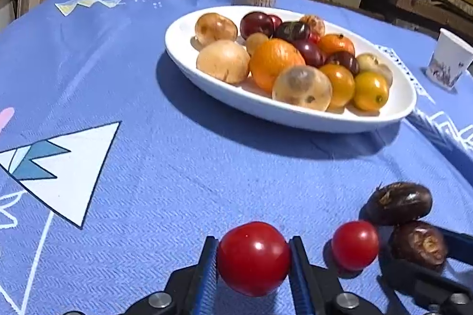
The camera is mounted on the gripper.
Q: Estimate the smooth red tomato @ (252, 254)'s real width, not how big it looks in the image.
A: 1.1 in
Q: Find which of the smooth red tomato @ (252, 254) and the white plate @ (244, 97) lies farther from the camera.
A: the white plate
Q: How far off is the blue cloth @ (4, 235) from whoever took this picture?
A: 4.9 in
